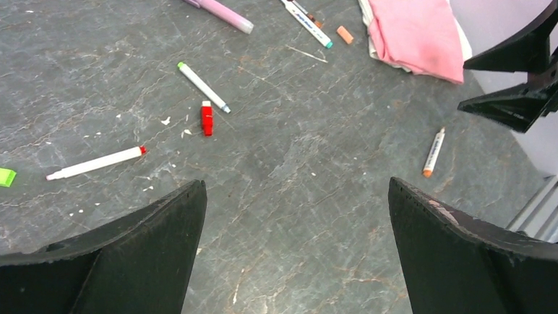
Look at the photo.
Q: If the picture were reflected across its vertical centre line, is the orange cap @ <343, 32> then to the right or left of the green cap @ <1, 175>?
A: Left.
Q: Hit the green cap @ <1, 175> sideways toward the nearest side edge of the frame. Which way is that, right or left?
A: Left.
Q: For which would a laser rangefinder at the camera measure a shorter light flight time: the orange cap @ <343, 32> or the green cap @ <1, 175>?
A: The green cap.
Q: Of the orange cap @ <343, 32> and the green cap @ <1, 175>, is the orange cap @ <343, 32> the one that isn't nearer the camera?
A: Yes.
